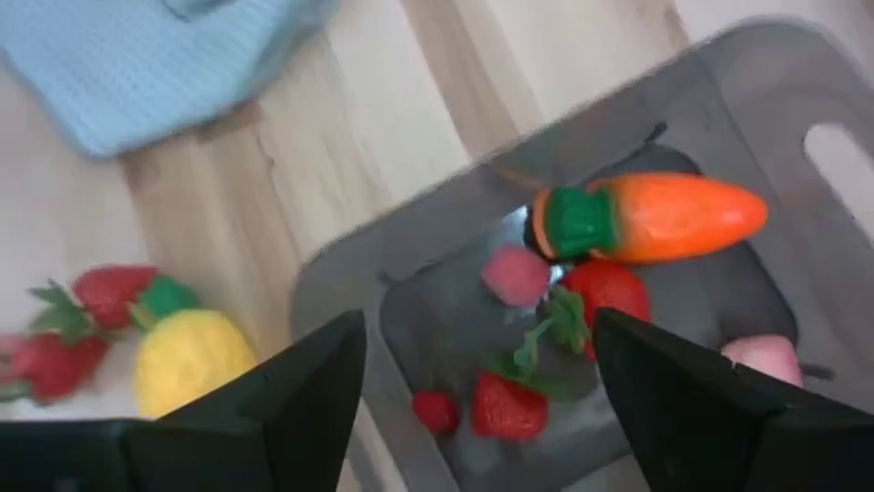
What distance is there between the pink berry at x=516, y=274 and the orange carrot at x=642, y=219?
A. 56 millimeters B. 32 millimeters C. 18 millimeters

A

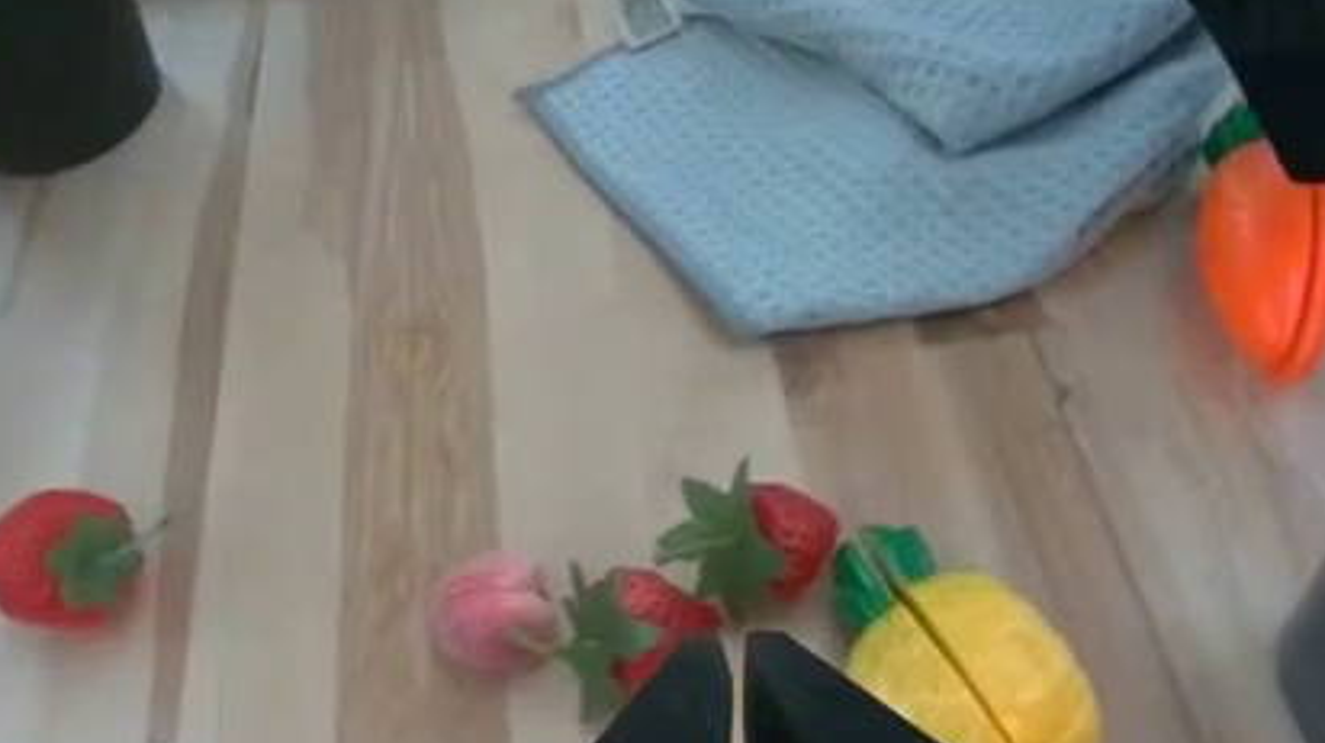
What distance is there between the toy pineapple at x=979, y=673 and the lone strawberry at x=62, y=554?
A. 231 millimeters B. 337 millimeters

A

